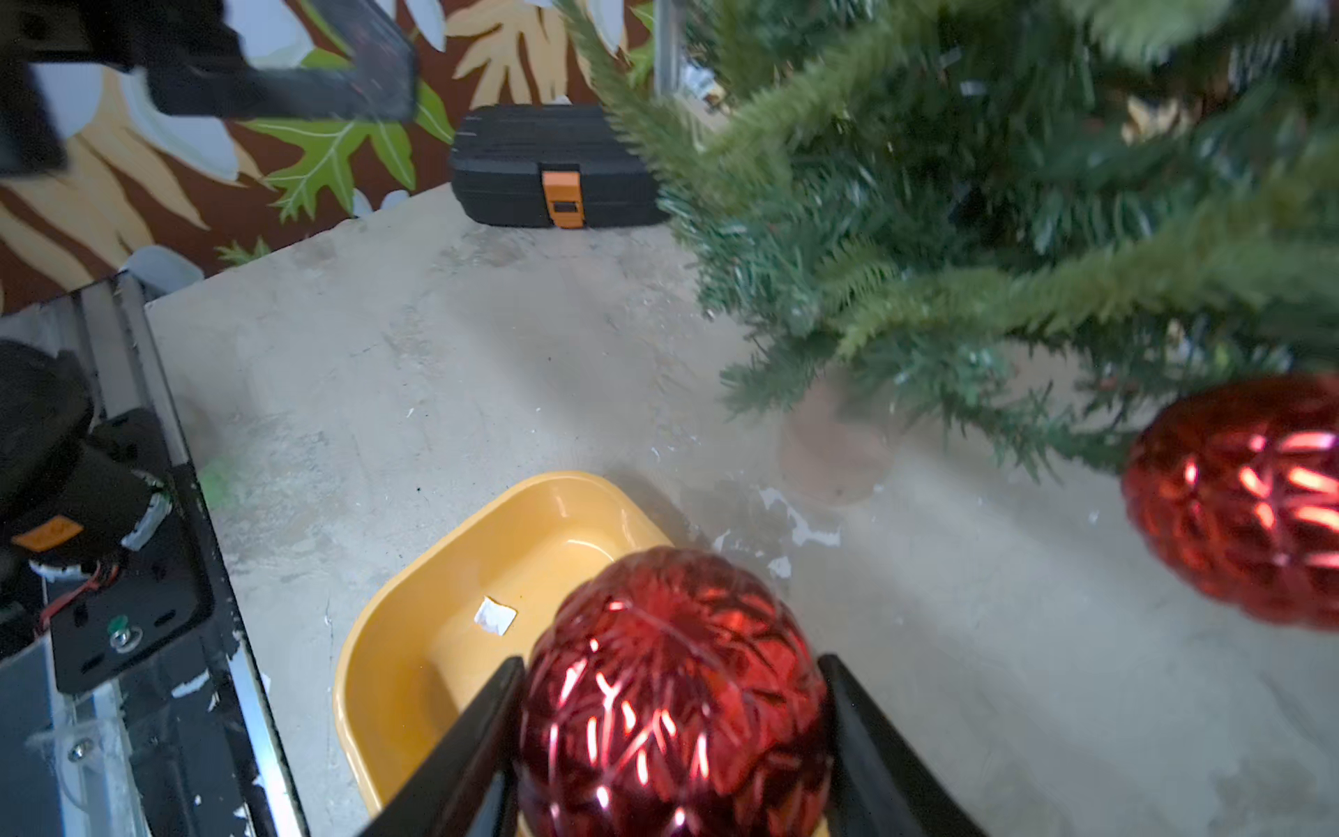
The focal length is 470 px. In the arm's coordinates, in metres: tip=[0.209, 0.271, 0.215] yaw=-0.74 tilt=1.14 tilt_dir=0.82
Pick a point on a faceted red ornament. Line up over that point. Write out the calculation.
Faceted red ornament: at (676, 695)
Where the gripper would land: (669, 685)
Offset right in the picture ≈ 0.000 m
Offset up in the picture ≈ -0.006 m
Picture right, in the arm's axes = (cos(yaw), sin(yaw)) = (cos(-0.74), sin(-0.74)) = (0.738, -0.674)
Picture up, in the arm's axes = (-sin(yaw), cos(yaw)) = (0.674, 0.738)
Move = offset right · picture right + offset up · picture up = 0.000 · (0.738, -0.674) + (-0.006) · (0.674, 0.738) = (-0.004, -0.004) m
New position = tip + move = (0.209, 0.271) + (-0.004, -0.004) = (0.205, 0.267) m
Length of the move = √((-0.004)² + (-0.004)²) = 0.006 m
Lined up already (within 0.02 m)? 0.006 < 0.02, so yes
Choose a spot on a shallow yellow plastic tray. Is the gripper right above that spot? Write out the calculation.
Shallow yellow plastic tray: at (546, 536)
Where the gripper would land: (669, 685)
Offset right in the picture ≈ -0.077 m
Offset up in the picture ≈ 0.117 m
Picture right, in the arm's axes = (cos(yaw), sin(yaw)) = (cos(-0.74), sin(-0.74)) = (0.738, -0.674)
Picture up, in the arm's axes = (-sin(yaw), cos(yaw)) = (0.674, 0.738)
Move = offset right · picture right + offset up · picture up = -0.077 · (0.738, -0.674) + 0.117 · (0.674, 0.738) = (0.022, 0.138) m
New position = tip + move = (0.209, 0.271) + (0.022, 0.138) = (0.231, 0.409) m
Length of the move = √(0.022² + 0.138²) = 0.140 m
Lined up (within 0.02 m)? 0.140 ≥ 0.02, so no
